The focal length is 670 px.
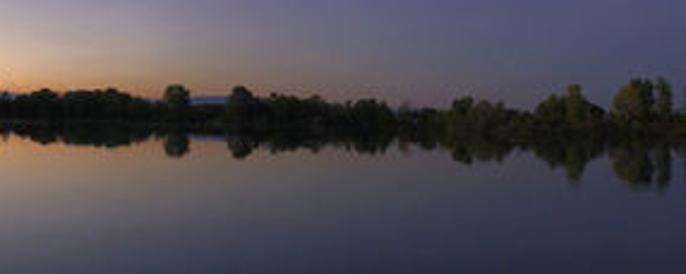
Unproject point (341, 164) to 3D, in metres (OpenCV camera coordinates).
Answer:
(-0.04, 2.26, 54.91)

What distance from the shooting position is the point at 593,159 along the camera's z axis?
6607 cm

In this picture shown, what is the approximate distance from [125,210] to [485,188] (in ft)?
64.4

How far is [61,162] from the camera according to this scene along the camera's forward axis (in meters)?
52.0

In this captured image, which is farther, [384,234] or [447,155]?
[447,155]

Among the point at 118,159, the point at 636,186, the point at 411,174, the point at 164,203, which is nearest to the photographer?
the point at 164,203

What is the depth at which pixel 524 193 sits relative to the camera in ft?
116

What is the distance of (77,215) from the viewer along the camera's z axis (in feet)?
86.1

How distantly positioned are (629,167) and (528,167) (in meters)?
8.55

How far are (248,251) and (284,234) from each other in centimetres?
296

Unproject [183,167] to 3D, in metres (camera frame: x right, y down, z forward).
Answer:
(-11.76, 2.24, 50.22)

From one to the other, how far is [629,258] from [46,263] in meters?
15.9

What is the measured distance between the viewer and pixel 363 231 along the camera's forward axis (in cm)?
2324

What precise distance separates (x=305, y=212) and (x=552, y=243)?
10.5 m

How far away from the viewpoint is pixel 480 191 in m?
36.5

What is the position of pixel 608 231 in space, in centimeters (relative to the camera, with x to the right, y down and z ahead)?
(926, 331, 2337)

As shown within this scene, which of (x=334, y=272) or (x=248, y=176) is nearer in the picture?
(x=334, y=272)

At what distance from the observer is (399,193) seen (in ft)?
115

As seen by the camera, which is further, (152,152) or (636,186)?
(152,152)

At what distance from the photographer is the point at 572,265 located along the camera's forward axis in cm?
1807

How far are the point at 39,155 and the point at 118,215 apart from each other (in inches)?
1489

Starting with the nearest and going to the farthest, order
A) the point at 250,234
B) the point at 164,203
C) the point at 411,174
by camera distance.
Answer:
the point at 250,234
the point at 164,203
the point at 411,174

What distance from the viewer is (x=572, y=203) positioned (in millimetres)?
31409
